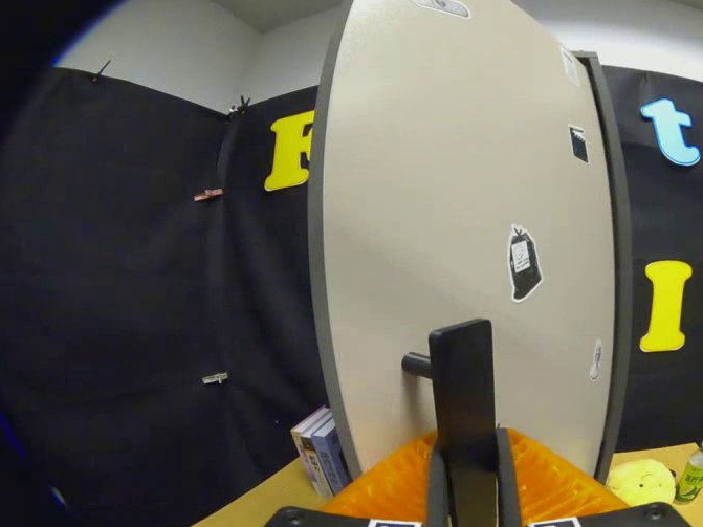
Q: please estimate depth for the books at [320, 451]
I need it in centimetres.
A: 61.9 cm
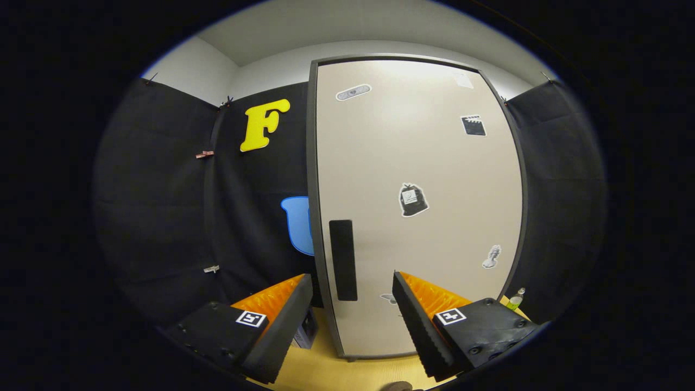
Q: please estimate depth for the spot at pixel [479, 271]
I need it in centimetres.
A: 22.4 cm
